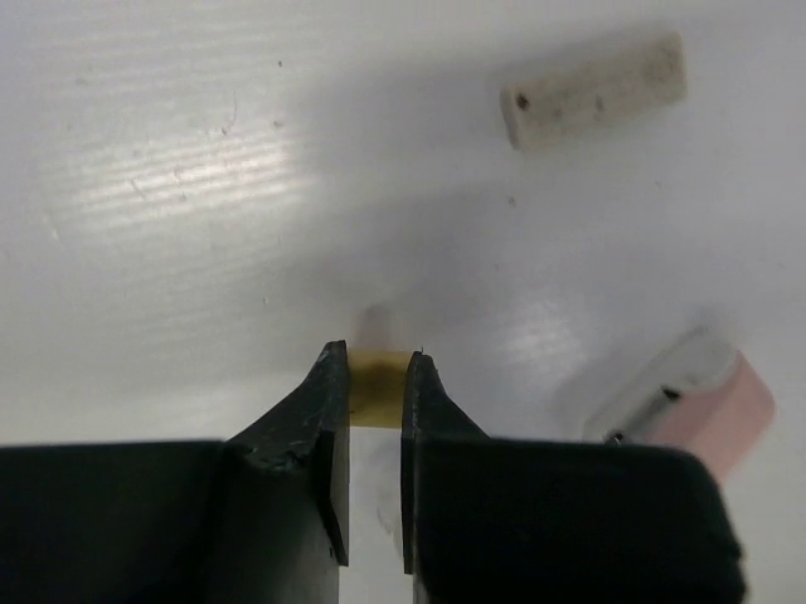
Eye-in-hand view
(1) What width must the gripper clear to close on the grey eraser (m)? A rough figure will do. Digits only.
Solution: 0.02
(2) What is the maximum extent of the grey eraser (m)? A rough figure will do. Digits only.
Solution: 0.06
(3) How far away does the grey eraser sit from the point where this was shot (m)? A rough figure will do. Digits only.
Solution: 0.15
